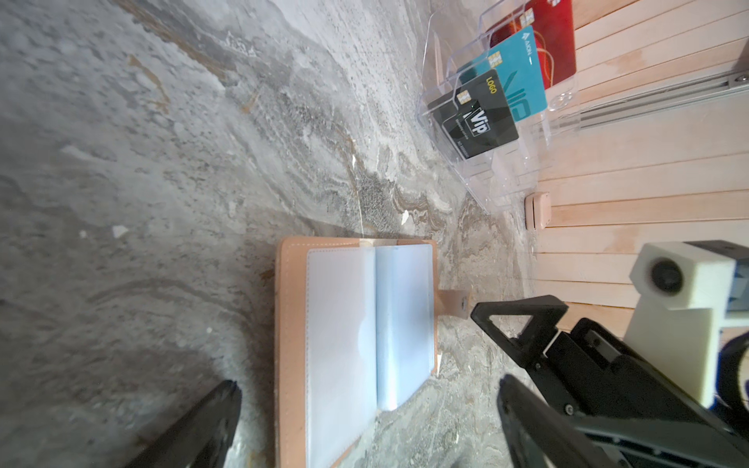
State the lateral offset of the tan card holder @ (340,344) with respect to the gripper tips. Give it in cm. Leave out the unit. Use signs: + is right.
-1.3
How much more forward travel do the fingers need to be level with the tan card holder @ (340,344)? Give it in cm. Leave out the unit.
2.9
